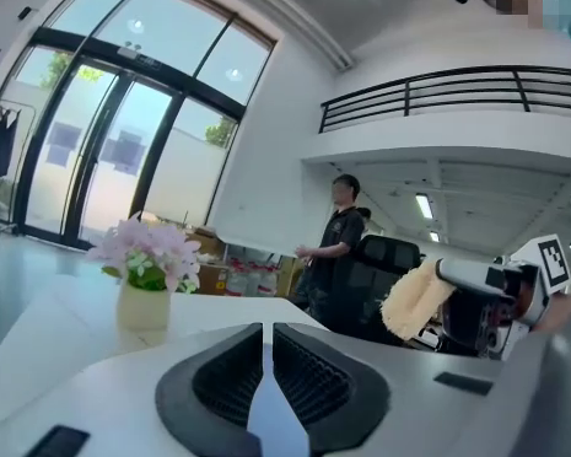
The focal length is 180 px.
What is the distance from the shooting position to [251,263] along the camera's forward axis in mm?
2284

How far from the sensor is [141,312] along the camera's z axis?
9.43 inches

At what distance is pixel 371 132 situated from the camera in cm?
223.3

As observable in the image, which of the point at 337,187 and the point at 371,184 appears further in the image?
the point at 371,184

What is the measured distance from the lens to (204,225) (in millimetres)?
2487

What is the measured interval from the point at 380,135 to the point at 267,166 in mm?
1609

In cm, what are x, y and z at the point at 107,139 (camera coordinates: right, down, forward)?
(-207.7, -109.0, 150.7)

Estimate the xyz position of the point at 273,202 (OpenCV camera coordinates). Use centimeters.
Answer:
(-18.7, -41.2, 285.9)

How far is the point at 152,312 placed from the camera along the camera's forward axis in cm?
25.2

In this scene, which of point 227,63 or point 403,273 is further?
point 227,63

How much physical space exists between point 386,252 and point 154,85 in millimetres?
3075

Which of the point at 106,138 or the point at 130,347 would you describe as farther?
the point at 106,138

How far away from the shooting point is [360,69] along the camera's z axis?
283.4 cm

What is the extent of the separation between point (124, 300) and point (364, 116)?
10.983 feet

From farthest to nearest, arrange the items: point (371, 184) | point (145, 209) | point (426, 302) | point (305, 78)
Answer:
point (371, 184) → point (305, 78) → point (145, 209) → point (426, 302)

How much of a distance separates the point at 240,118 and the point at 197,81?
32.43 inches

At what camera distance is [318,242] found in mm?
3691

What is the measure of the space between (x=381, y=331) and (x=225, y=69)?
355.7 centimetres

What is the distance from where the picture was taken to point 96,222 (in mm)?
1583

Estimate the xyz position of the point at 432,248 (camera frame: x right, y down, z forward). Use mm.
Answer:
(4445, 581, 4870)

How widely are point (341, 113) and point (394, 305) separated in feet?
11.505

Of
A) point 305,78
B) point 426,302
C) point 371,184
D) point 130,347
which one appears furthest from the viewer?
point 371,184

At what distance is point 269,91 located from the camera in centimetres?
252.6
